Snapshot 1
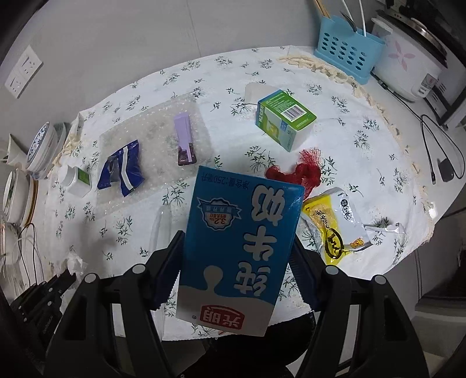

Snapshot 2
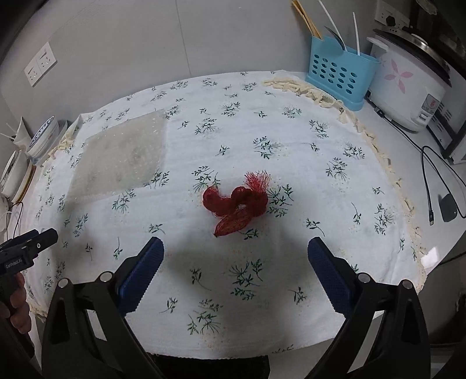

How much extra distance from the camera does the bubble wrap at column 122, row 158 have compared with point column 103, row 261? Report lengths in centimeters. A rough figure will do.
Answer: 9
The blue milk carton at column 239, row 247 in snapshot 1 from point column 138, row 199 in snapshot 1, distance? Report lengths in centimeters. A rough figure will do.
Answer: 21
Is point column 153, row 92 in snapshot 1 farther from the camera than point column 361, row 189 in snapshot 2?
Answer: Yes
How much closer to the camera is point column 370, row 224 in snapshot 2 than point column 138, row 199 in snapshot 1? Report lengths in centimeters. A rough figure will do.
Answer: 6
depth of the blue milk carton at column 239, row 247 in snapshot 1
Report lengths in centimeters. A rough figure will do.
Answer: 10
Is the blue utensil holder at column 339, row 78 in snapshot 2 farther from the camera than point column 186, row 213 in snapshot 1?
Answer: Yes
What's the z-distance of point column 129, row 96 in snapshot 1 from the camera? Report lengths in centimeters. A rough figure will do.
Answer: 34
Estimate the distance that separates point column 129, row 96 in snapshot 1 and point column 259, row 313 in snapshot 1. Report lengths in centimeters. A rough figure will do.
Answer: 49
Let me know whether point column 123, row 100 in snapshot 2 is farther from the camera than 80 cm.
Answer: No
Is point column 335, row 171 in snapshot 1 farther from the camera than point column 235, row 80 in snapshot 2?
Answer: No
